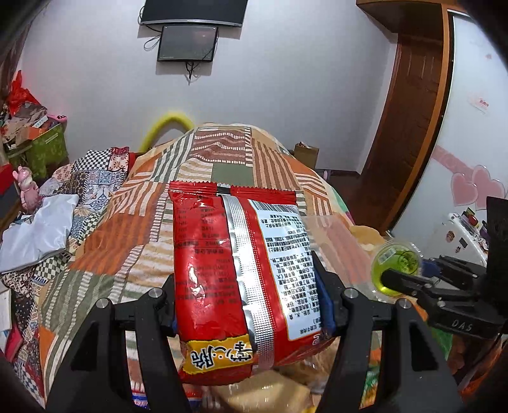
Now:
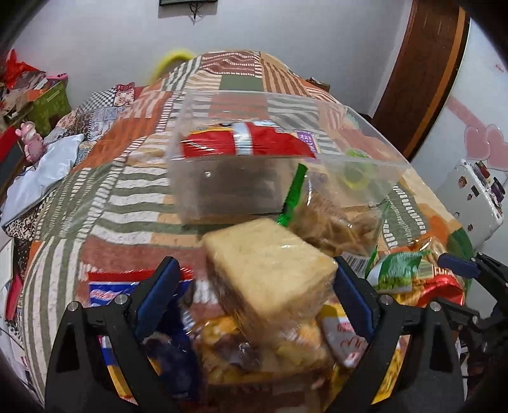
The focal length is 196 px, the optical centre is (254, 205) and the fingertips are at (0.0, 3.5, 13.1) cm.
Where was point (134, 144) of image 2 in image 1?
[131, 255]
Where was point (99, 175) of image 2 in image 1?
[103, 288]
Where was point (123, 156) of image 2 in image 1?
[123, 272]
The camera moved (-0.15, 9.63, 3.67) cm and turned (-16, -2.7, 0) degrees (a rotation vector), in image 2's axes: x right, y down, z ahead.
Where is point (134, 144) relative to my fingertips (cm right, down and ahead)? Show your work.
In image 1: (131, 255)
Lens distortion: too large to triangulate
Estimated depth ≈ 24.5 cm
Right of the camera ≈ -18.3 cm
Down from the camera ≈ -9.2 cm
From the fingertips = (right, down, depth) − fingertips = (-18.3, -9.2, 24.5) − (0.0, 3.5, 13.1) = (-18.3, -12.7, 11.4) cm
Would closing now pinch that exact spot? no
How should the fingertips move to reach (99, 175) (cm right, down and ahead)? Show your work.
In image 1: (103, 288)
Lens distortion: too large to triangulate
Estimated depth ≈ 19.5 cm
Right of the camera ≈ -20.4 cm
Down from the camera ≈ -3.9 cm
From the fingertips = (right, down, depth) − fingertips = (-20.4, -3.9, 19.5) − (0.0, 3.5, 13.1) = (-20.4, -7.4, 6.4) cm
Would closing now pinch that exact spot? no
